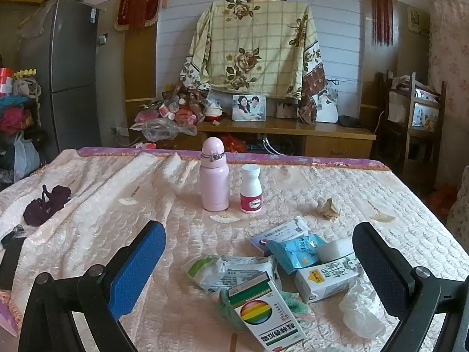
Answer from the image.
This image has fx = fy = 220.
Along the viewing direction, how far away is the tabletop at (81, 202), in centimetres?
42.3 cm
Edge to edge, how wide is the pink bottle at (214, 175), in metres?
0.066 m
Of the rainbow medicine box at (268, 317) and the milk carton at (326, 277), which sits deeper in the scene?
the milk carton
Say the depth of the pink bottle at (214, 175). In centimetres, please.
47.8 cm
